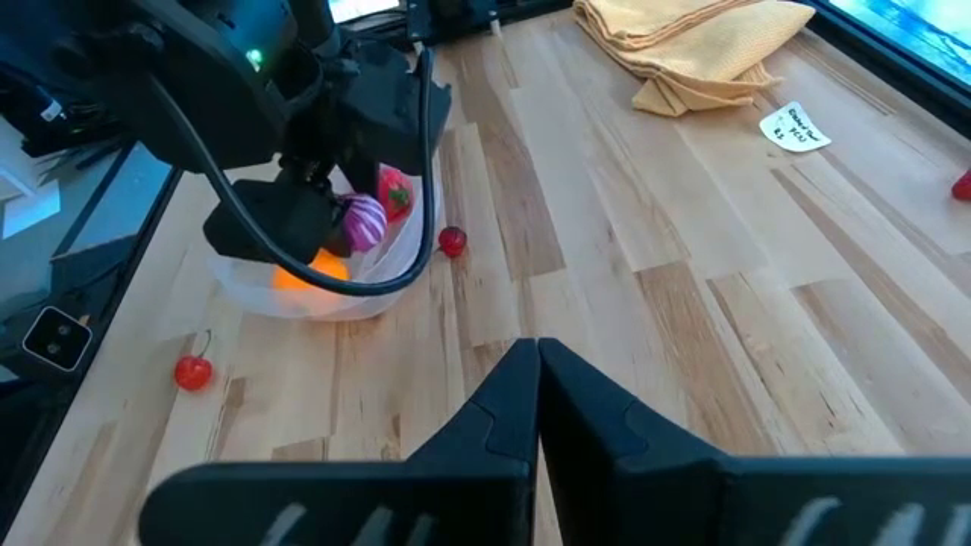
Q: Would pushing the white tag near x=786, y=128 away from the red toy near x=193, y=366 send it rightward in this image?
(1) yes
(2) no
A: (1) yes
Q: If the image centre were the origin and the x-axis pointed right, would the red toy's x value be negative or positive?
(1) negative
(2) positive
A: (1) negative
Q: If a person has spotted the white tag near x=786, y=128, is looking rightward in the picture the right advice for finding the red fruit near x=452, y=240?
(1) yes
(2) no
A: (2) no
